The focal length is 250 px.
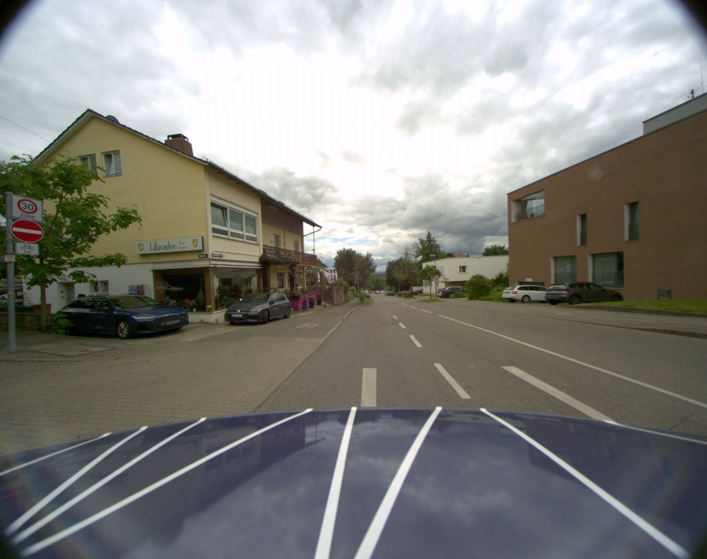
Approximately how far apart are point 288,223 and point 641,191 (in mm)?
25239

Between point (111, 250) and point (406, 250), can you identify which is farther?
point (406, 250)

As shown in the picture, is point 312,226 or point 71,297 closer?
point 71,297

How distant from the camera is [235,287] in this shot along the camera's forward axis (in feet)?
60.5

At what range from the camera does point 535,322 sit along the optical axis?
11.0m

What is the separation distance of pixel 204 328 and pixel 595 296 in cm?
2199

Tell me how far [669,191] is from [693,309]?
32.4ft

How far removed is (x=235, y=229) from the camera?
13440mm

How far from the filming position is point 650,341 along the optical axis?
7.01 metres

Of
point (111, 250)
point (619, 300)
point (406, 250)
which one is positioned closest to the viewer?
point (111, 250)

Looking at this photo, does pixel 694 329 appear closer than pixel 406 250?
Yes

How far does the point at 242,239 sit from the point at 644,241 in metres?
25.0

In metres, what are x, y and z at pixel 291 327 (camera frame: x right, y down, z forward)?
(-2.77, 2.13, 11.23)

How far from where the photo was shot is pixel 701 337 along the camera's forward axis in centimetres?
662

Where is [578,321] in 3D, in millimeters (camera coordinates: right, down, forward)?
(9805, 1820, 10912)

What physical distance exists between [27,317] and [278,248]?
46.4 feet

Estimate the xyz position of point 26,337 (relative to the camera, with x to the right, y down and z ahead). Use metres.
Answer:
(-10.41, 1.84, 8.02)

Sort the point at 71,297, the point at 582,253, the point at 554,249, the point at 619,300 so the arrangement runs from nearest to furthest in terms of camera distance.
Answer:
1. the point at 71,297
2. the point at 619,300
3. the point at 582,253
4. the point at 554,249

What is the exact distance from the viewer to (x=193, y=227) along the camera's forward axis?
1122 cm

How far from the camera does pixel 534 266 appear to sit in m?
24.3

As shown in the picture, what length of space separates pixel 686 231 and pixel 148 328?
26692mm

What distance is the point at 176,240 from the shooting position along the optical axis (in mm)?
11329

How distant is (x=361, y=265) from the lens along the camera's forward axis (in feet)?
97.7
